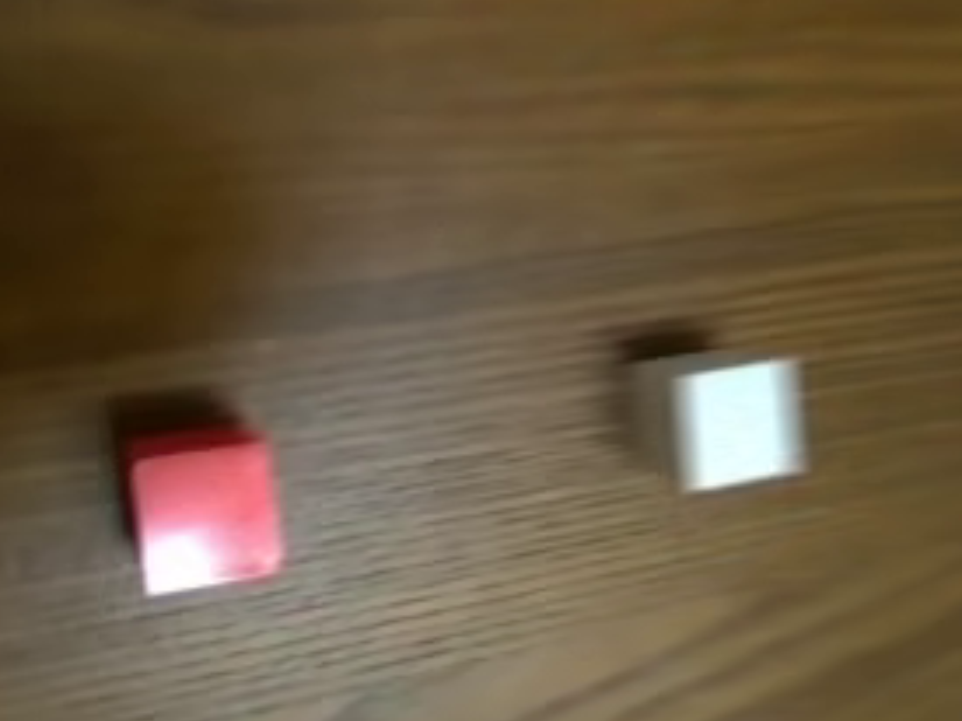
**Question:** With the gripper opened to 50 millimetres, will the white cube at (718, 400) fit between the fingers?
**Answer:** Yes.

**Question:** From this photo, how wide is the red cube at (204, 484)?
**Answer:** The real-world width of the red cube at (204, 484) is close to 26 millimetres.

